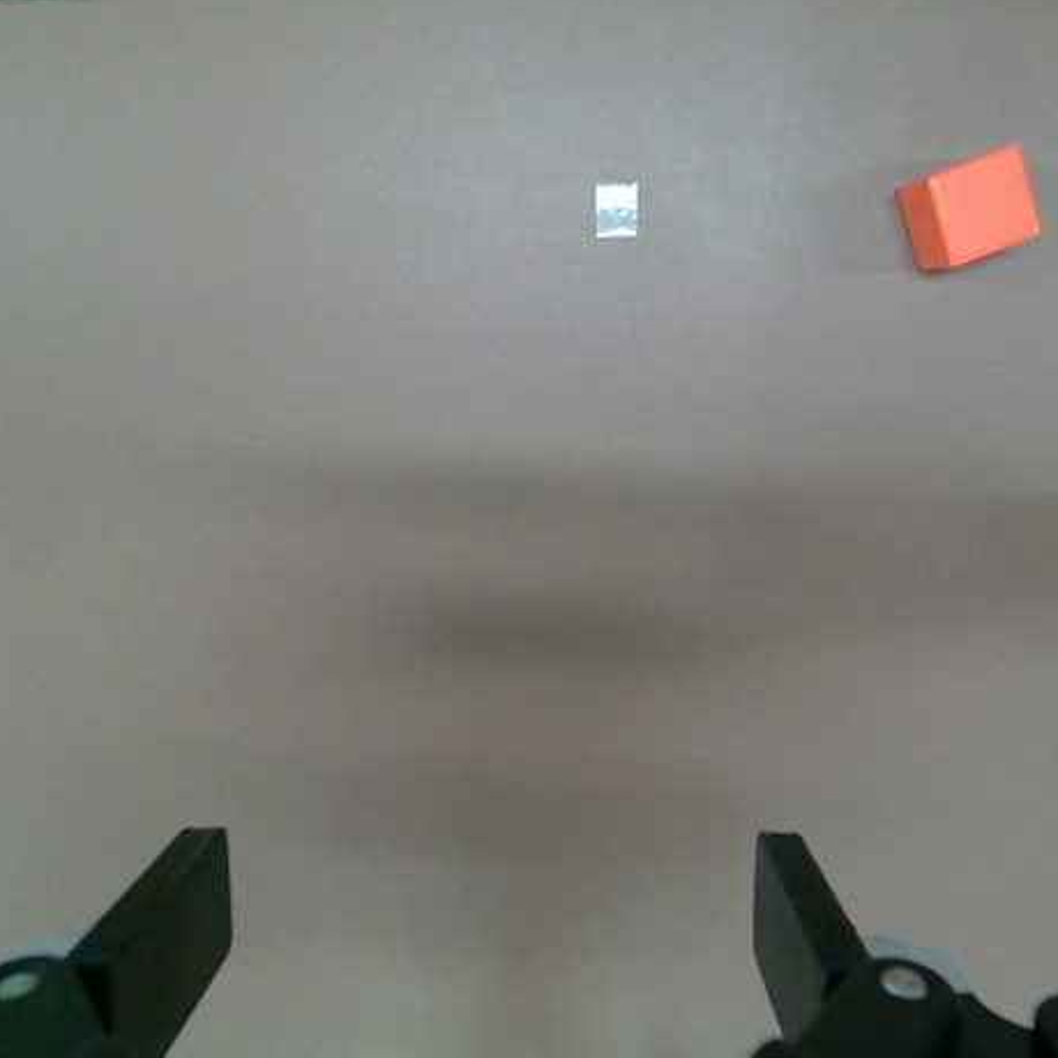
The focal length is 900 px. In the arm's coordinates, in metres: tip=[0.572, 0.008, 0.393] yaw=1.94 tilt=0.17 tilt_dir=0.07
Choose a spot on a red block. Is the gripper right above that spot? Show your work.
Red block: pixel (971, 210)
Going straight down, the gripper lands at: (566, 452)
Error right in the picture ≈ 0.219 m
Error up in the picture ≈ 0.135 m
Picture right, in the arm's axes = (cos(yaw), sin(yaw)) = (cos(1.94), sin(1.94)) = (-0.361, 0.933)
Picture up, in the arm's axes = (-sin(yaw), cos(yaw)) = (-0.933, -0.361)
Move = error right × picture right + error up × picture up = 0.219 × (-0.361, 0.933) + 0.135 × (-0.933, -0.361) = (-0.205, 0.156) m
New position = tip + move = (0.572, 0.008) + (-0.205, 0.156) = (0.367, 0.164) m
Distance to move = √((-0.205)² + 0.156²) = 0.258 m
Lined up (within 0.02 m)? 0.258 ≥ 0.02, so no
